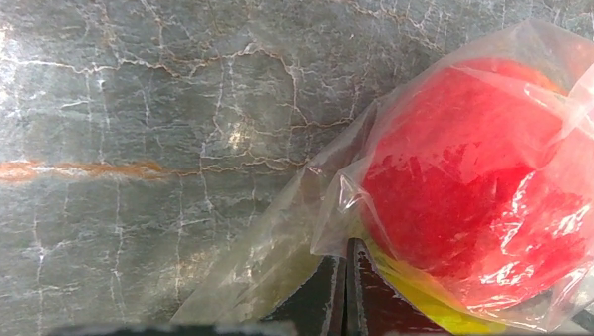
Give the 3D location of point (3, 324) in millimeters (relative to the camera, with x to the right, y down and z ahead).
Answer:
(-87, 47, 137)

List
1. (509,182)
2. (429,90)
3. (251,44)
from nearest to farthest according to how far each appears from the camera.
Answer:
(509,182) → (429,90) → (251,44)

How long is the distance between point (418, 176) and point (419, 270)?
2.7 cm

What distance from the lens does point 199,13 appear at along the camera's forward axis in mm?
135

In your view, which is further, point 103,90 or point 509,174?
point 103,90

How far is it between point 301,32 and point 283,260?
3.32 inches

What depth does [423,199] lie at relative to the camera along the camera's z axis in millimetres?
112

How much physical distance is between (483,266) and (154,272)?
4.19 inches

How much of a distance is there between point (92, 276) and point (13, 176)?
37mm

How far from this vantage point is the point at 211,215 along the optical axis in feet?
0.50

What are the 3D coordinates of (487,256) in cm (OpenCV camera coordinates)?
(5.0, 2.3, 10.7)

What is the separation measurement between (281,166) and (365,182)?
0.04 m

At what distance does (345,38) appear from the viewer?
154mm

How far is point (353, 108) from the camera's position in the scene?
16.2 centimetres

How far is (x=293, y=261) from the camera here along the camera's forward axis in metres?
0.17

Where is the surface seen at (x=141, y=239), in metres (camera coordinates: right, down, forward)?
(-0.050, 0.024, 0.146)

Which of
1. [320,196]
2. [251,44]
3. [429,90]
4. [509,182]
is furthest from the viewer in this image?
[320,196]

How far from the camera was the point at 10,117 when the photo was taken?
125mm

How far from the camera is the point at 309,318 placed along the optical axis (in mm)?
81

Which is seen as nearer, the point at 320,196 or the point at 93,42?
the point at 93,42

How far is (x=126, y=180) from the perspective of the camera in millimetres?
139

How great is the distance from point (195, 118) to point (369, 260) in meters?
0.07

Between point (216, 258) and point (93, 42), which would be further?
point (216, 258)
